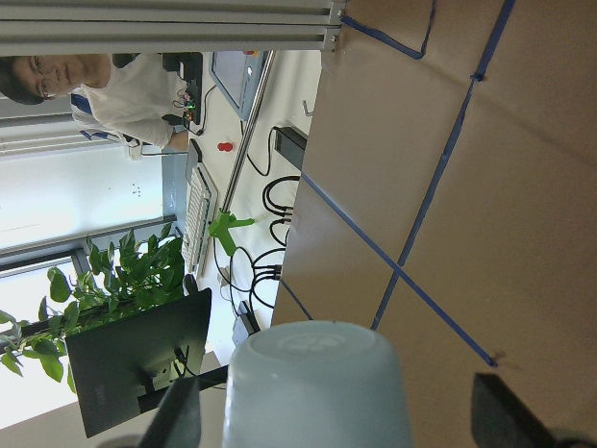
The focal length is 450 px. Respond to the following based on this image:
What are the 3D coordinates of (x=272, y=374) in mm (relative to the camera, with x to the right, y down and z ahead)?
(-8, 44, 131)

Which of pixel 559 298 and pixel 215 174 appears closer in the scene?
pixel 559 298

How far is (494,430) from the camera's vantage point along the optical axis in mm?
128

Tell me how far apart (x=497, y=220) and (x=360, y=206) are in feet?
0.677

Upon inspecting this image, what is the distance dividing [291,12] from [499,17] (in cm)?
22.8

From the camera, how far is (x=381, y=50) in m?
0.517

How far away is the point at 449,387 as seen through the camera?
21.32 inches

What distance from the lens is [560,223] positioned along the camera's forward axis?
0.384 metres

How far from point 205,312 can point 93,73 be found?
0.841 meters

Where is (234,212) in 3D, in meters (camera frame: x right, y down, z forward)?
(-0.167, -0.029, 1.159)

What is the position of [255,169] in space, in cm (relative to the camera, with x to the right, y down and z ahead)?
(-9.7, -12.2, 100.0)

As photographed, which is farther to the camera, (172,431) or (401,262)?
(401,262)

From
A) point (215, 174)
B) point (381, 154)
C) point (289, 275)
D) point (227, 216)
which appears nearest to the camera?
point (381, 154)

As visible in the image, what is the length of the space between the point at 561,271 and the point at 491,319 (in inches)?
3.92

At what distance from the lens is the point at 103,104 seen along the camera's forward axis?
145.9 centimetres

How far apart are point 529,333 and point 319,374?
37.9 cm

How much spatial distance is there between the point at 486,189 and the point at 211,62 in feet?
2.542

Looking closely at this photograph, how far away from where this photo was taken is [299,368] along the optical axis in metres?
0.131

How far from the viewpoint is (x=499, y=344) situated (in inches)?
18.34

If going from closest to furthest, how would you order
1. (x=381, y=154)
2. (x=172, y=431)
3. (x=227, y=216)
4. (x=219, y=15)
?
(x=172, y=431), (x=219, y=15), (x=381, y=154), (x=227, y=216)

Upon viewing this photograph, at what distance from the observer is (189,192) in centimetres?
138.9

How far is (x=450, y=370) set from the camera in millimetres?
534
